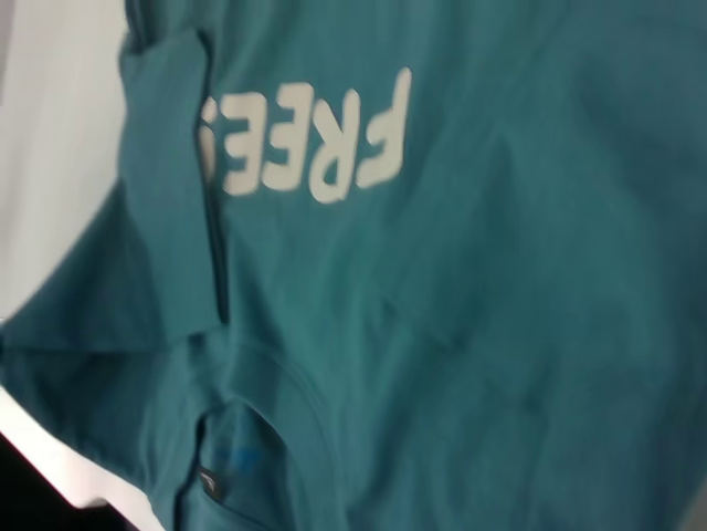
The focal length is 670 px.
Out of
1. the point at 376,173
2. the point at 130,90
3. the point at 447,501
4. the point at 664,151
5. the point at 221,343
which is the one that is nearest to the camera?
the point at 664,151

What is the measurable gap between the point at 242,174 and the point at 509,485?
0.228 m

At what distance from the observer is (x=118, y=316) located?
441mm

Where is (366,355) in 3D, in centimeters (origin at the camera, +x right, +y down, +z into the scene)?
(0.3, 3.6, 27.4)

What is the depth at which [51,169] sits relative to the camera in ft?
2.122

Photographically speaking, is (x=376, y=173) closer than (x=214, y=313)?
Yes

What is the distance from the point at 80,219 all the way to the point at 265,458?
35.2cm

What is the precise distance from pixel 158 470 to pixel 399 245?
0.221 meters

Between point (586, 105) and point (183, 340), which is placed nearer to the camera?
point (586, 105)

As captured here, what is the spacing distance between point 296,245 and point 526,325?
0.139 metres

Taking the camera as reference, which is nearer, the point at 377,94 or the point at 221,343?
the point at 377,94

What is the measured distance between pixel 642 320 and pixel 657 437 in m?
0.033

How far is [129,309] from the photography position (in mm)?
438

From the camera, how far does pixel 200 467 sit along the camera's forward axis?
0.319m

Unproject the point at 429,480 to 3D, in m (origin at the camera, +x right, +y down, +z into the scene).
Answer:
(0.025, 0.077, 0.246)

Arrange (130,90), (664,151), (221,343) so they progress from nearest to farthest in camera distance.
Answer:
(664,151) → (221,343) → (130,90)

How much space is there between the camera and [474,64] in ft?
0.825

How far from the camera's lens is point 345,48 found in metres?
0.317

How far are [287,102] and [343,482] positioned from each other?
0.627 ft

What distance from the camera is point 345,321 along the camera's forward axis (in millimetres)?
290

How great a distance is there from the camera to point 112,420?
0.430 meters

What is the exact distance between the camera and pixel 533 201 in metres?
0.223

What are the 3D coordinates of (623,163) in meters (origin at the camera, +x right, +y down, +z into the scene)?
(0.079, -0.031, 0.202)
